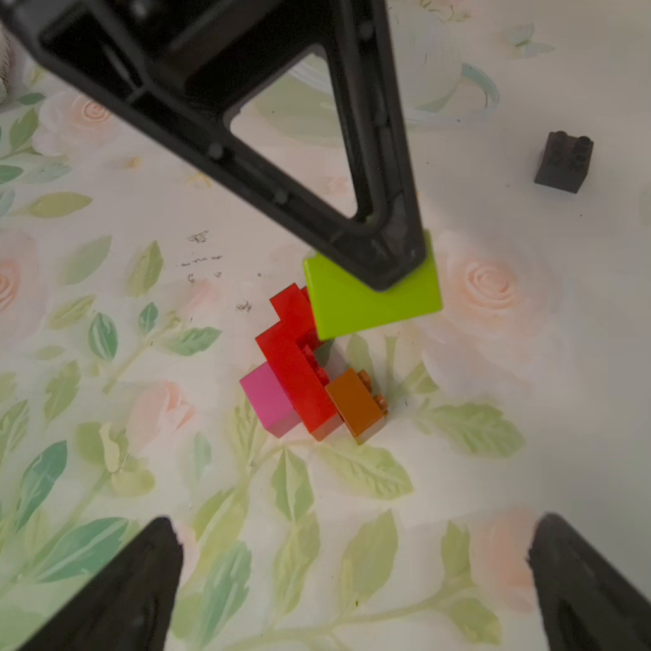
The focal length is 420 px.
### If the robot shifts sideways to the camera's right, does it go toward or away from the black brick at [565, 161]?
toward

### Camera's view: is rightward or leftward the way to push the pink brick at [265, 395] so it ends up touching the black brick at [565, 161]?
rightward

